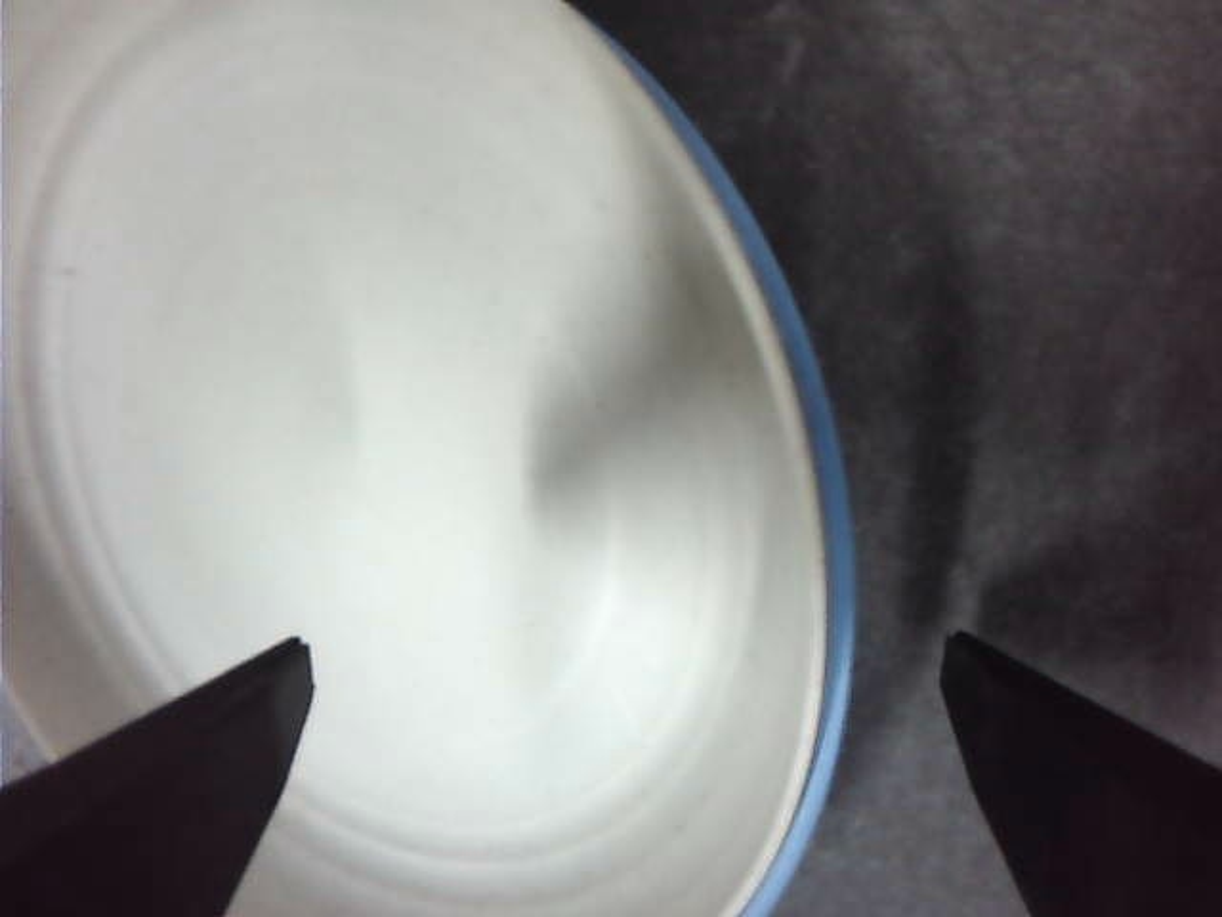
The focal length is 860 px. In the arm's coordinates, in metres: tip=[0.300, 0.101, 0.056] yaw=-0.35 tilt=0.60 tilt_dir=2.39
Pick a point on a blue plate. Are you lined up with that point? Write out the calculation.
Blue plate: at (825, 480)
Spot straight below the gripper: (701, 620)
Gap right in the image ≈ 0.021 m
Gap up in the image ≈ 0.027 m
Image right, in the arm's axes = (cos(yaw), sin(yaw)) = (cos(-0.35), sin(-0.35)) = (0.939, -0.343)
Image up, in the arm's axes = (-sin(yaw), cos(yaw)) = (0.343, 0.939)
Move = gap right · image right + gap up · image up = 0.021 · (0.939, -0.343) + 0.027 · (0.343, 0.939) = (0.029, 0.018) m
Goal = tip + move = (0.300, 0.101) + (0.029, 0.018) = (0.329, 0.119) m
Length of the move = √(0.029² + 0.018²) = 0.034 m
Lined up (within 0.02 m)? 0.034 ≥ 0.02, so no
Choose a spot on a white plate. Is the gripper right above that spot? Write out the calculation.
White plate: at (384, 383)
Spot straight below the gripper: (701, 620)
Gap right in the image ≈ -0.067 m
Gap up in the image ≈ 0.036 m
Image right, in the arm's axes = (cos(yaw), sin(yaw)) = (cos(-0.35), sin(-0.35)) = (0.939, -0.343)
Image up, in the arm's axes = (-sin(yaw), cos(yaw)) = (0.343, 0.939)
Move = gap right · image right + gap up · image up = -0.067 · (0.939, -0.343) + 0.036 · (0.343, 0.939) = (-0.051, 0.057) m
Goal = tip + move = (0.300, 0.101) + (-0.051, 0.057) = (0.249, 0.158) m
Length of the move = √((-0.051)² + 0.057²) = 0.076 m
Lined up (within 0.02 m)? 0.076 ≥ 0.02, so no
